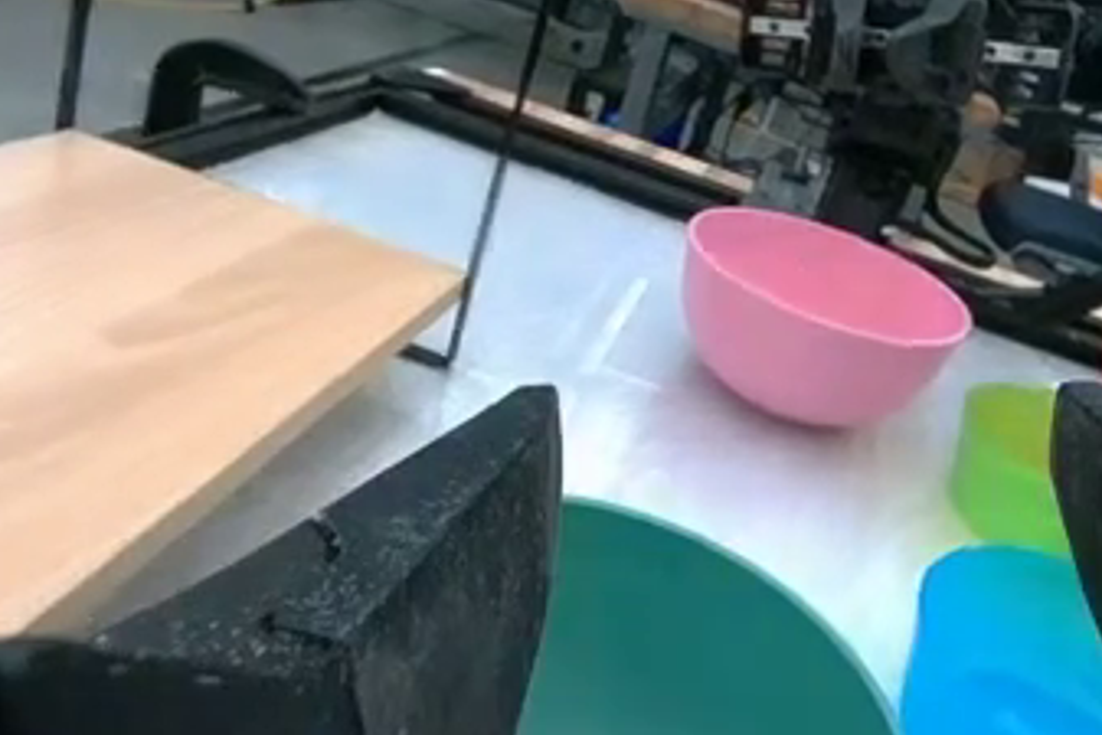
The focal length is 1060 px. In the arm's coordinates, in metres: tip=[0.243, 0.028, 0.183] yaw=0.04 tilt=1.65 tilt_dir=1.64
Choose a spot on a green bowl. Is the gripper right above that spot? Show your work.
Green bowl: at (704, 664)
Spot straight below the gripper: below the picture
Error right in the picture ≈ 0.030 m
Error up in the picture ≈ 0.150 m
Picture right, in the arm's axes = (cos(yaw), sin(yaw)) = (cos(0.04), sin(0.04)) = (0.999, 0.040)
Picture up, in the arm's axes = (-sin(yaw), cos(yaw)) = (-0.040, 0.999)
Move = error right × picture right + error up × picture up = 0.030 × (0.999, 0.040) + 0.150 × (-0.040, 0.999) = (0.024, 0.151) m
Target = tip + move = (0.243, 0.028) + (0.024, 0.151) = (0.267, 0.179) m
Length of the move = √(0.024² + 0.151²) = 0.153 m
Lined up (within 0.02 m)? 0.153 ≥ 0.02, so no
